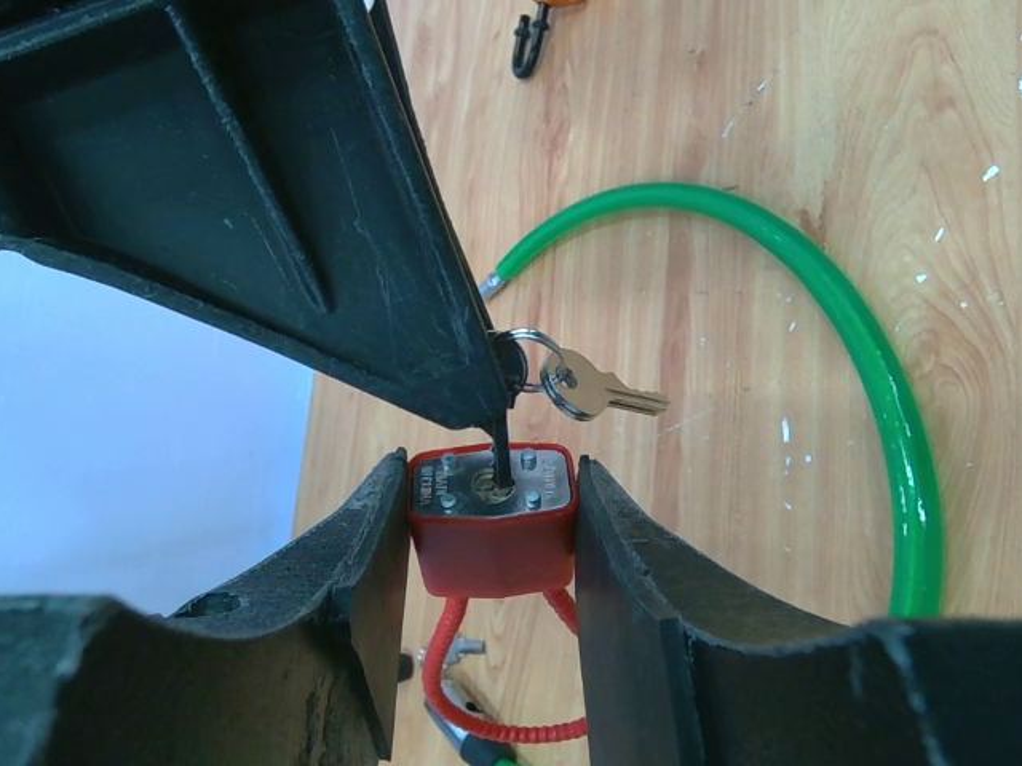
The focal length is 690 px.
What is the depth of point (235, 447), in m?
0.630
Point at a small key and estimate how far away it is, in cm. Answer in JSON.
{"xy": [583, 390], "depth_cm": 12.9}
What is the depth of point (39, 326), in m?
0.548
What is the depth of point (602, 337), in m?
0.333
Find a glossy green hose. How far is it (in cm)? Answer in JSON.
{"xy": [917, 567], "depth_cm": 19.5}
